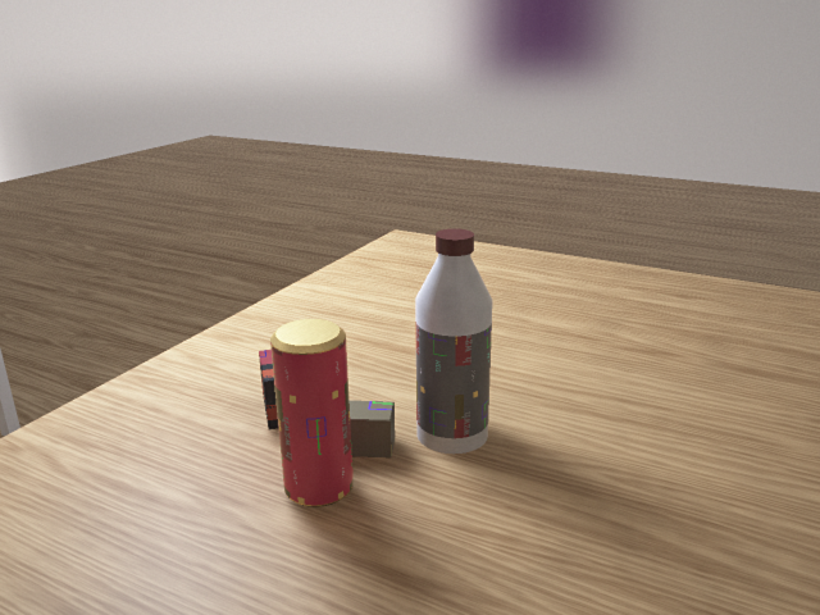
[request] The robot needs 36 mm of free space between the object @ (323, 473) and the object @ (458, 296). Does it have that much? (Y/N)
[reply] Y
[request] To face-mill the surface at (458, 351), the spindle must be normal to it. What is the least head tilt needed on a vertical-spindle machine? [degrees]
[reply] approx. 90 deg
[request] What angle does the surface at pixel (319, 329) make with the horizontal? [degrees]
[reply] approx. 0 deg
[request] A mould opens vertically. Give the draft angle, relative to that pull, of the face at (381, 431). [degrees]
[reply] approx. 0 deg
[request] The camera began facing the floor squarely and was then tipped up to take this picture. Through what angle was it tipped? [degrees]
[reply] approx. 67 deg
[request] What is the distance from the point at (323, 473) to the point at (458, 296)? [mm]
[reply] approx. 166 mm
